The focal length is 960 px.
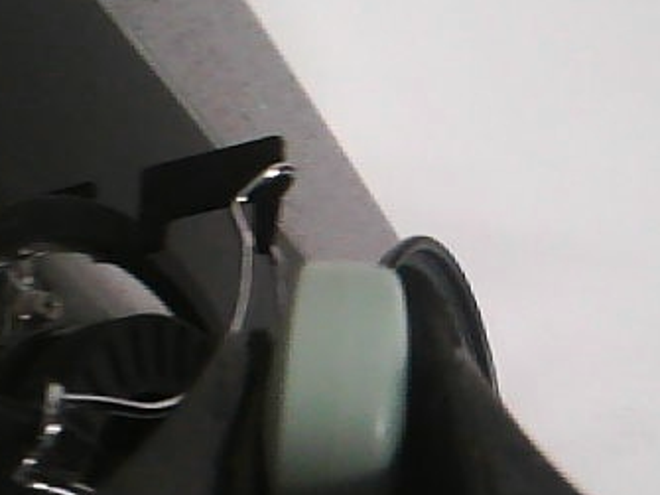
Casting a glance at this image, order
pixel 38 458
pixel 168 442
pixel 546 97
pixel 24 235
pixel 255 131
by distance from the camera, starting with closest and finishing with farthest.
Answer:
pixel 168 442, pixel 38 458, pixel 24 235, pixel 255 131, pixel 546 97

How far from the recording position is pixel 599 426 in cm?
77.6

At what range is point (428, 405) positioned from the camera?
0.109 meters

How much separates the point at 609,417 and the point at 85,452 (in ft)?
2.093

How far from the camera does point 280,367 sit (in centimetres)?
10.7

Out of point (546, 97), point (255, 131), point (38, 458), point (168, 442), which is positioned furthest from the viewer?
point (546, 97)

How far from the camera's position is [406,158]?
0.536 meters

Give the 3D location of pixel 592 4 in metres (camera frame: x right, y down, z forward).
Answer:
(0.120, -0.111, 0.435)

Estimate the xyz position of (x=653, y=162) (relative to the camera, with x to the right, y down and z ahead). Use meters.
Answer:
(0.175, -0.046, 0.518)

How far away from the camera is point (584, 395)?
73.7 centimetres

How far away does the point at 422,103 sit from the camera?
19.62 inches

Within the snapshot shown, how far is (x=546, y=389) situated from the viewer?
0.734 m

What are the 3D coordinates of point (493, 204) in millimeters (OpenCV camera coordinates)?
(95, -25, 560)

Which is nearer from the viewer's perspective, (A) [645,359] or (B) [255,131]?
(B) [255,131]

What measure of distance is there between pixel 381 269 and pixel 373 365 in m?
0.016

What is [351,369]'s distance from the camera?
0.107 metres

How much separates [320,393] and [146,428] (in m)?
0.120

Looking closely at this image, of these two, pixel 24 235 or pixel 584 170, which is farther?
pixel 584 170

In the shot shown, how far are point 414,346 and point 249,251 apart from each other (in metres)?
0.149

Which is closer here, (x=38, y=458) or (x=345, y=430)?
(x=345, y=430)

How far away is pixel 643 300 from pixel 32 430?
0.522 metres

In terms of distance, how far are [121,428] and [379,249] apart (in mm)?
362

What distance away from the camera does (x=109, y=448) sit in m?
0.195
